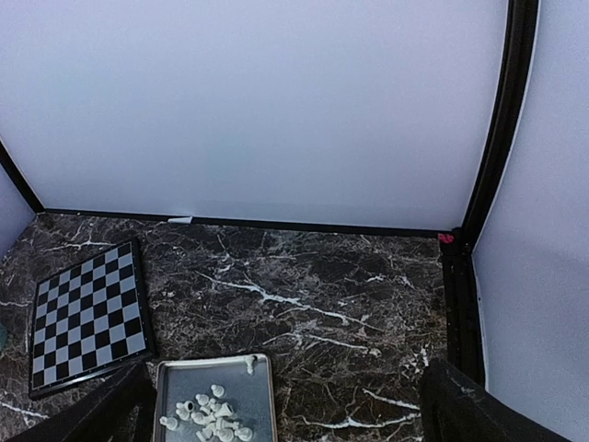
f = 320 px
Alignment to the metal tray @ (182, 379), two components please: lateral and vertical. Report lengths in centimetres. Roughly is fine. Tell me briefly.
Just 15 centimetres to the left and 29 centimetres down.

Ignoring left-right and up-down, how far ahead of the fingers along the approach axis is the metal tray @ (182, 379)? Report lengths in centimetres. Roughly is fine. Tell me briefly.
20 centimetres forward.

